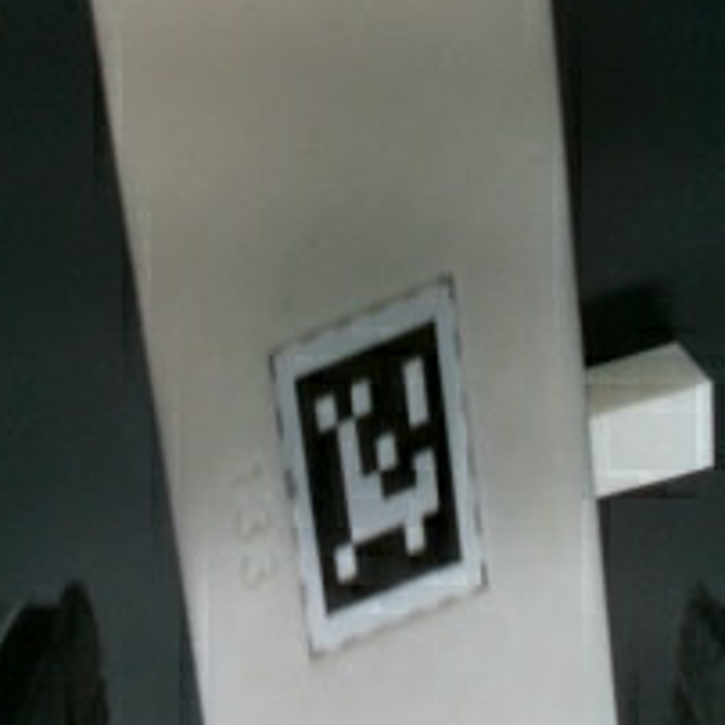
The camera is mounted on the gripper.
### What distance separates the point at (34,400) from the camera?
266 millimetres

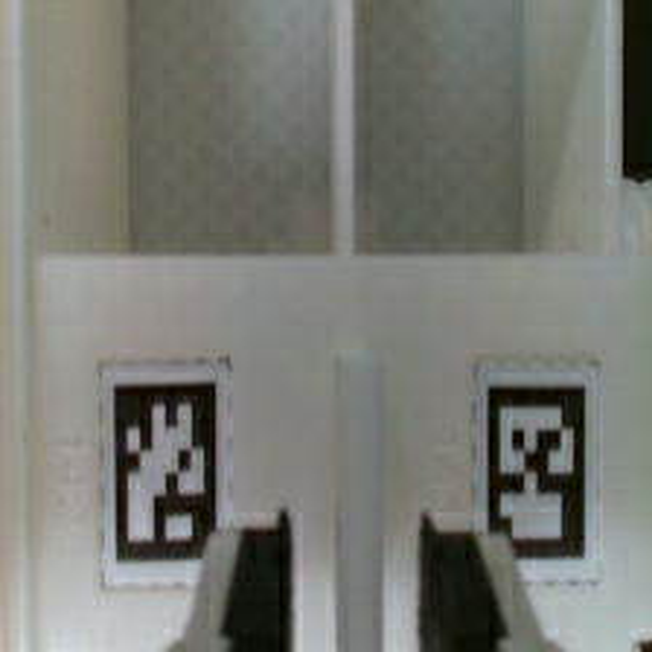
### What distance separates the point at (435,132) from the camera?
147 millimetres

